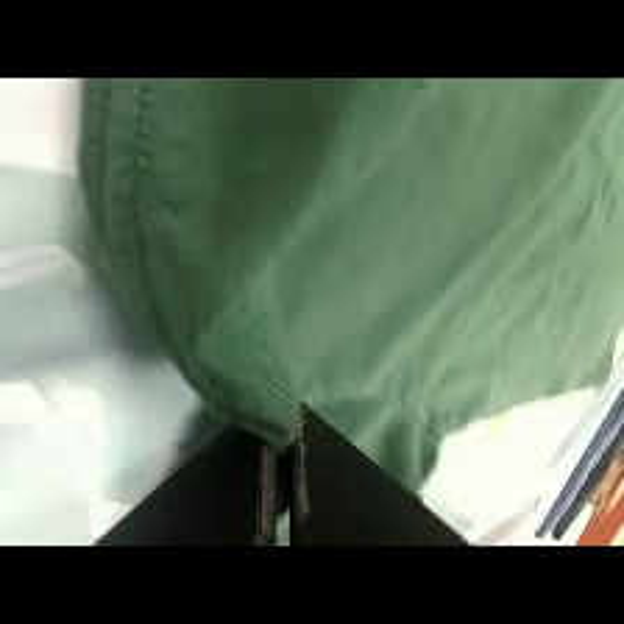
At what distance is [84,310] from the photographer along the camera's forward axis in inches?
5.76

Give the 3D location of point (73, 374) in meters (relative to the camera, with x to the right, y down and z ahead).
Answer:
(-0.050, 0.012, 0.153)

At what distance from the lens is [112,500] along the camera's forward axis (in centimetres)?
18.6

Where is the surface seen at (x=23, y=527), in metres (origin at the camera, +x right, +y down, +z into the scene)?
(-0.066, 0.051, 0.165)

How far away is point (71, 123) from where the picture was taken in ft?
0.407

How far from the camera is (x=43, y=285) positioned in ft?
0.446

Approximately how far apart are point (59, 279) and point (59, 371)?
0.023m

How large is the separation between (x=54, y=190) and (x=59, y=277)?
0.062 feet

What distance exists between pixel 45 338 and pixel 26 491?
0.139 ft

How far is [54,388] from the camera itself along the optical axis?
0.151m

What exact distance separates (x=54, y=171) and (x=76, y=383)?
0.052 m

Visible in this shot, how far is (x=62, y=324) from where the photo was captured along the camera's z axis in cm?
14.4

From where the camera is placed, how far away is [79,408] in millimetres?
159

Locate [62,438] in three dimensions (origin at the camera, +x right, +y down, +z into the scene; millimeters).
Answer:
(-55, 28, 160)

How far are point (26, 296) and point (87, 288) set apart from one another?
0.014 meters

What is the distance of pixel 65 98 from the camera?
0.398 feet

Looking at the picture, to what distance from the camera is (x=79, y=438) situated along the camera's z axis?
0.539 feet
